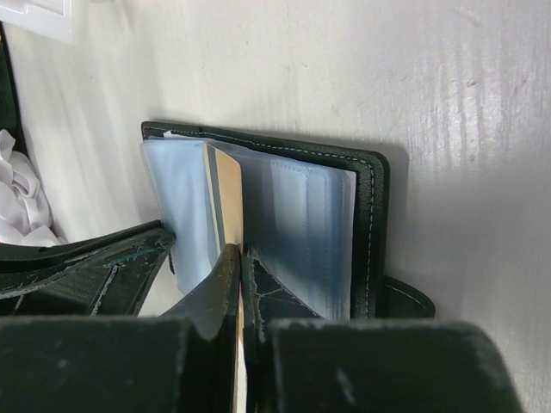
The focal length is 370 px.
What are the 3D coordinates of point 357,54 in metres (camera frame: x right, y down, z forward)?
(0.023, -0.043, 0.109)

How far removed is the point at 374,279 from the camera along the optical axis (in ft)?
0.389

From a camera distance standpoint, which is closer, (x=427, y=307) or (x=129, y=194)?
(x=427, y=307)

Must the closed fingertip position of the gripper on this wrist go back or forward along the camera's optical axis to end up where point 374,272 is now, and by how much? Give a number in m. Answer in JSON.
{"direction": "back", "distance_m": 0.031}

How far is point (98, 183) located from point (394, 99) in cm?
29.5

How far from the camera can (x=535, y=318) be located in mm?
96

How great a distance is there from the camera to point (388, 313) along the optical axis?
0.400 feet

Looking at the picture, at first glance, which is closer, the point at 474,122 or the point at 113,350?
the point at 113,350

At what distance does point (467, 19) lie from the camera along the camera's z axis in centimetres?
8.7

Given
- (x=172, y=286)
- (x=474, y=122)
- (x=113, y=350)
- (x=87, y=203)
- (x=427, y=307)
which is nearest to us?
(x=113, y=350)

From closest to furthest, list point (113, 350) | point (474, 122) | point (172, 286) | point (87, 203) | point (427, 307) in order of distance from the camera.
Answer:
point (113, 350) → point (474, 122) → point (427, 307) → point (172, 286) → point (87, 203)

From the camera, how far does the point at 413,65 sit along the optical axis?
0.098 metres

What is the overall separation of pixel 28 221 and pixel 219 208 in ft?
1.711

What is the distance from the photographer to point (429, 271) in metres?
0.113

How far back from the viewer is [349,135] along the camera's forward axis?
0.119 m

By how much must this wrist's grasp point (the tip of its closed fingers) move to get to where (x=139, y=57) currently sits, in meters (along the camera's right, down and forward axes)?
(-0.062, -0.101, 0.054)

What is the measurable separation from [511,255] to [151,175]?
17.7 cm

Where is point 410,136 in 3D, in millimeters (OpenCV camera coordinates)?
(37, -19, 105)

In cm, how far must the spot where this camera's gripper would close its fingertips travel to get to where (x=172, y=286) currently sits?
13.6

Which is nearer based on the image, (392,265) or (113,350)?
(113,350)

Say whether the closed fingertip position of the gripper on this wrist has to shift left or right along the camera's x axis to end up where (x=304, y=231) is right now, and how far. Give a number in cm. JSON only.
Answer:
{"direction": "right", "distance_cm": 2.4}

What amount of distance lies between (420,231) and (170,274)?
0.194 m

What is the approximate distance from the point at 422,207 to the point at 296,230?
4.3cm

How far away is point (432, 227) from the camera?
0.108 metres

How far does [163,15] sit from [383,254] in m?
0.148

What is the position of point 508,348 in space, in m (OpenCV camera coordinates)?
(0.061, 0.038, 0.103)

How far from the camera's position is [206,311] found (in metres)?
0.080
